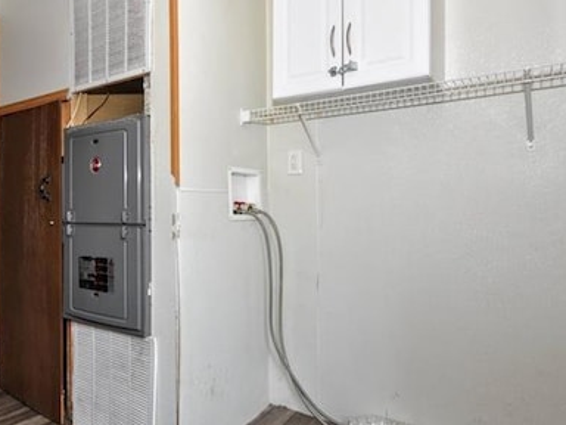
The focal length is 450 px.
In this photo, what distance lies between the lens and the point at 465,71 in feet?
6.60

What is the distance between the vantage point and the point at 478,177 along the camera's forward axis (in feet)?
6.56

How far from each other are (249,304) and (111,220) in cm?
81

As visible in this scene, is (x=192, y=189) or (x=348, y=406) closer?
(x=192, y=189)

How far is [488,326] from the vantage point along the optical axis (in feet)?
6.55

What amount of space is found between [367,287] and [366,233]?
26cm

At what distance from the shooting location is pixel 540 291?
1.92 meters

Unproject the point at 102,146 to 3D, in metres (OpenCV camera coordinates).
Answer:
(-0.85, -0.31, 2.00)

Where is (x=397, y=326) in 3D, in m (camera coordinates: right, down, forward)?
(0.52, 0.53, 2.17)

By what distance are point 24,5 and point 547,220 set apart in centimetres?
283

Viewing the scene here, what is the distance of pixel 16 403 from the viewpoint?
2.40 m

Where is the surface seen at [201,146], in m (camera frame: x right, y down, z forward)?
(-0.38, -0.30, 1.98)

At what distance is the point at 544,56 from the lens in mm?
1881

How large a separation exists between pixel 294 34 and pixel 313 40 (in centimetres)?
11

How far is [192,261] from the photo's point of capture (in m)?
1.92

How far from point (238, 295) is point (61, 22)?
171cm

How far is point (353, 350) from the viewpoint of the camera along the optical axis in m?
2.27

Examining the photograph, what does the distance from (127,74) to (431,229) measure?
1.54 metres

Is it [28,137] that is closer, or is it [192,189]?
[192,189]

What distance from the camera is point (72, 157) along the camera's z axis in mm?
2118
